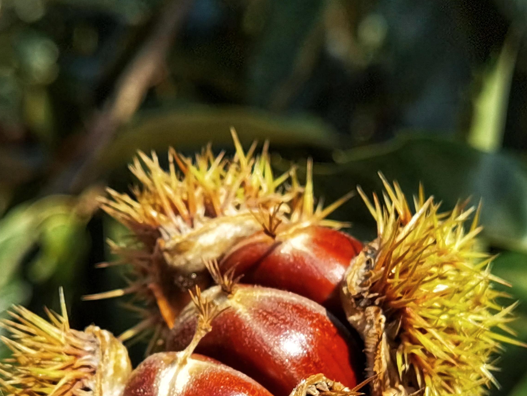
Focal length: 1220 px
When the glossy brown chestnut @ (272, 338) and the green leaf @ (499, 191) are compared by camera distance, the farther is the green leaf.
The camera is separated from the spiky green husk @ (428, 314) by 0.188 meters.
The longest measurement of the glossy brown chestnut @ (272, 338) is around 0.029 meters.
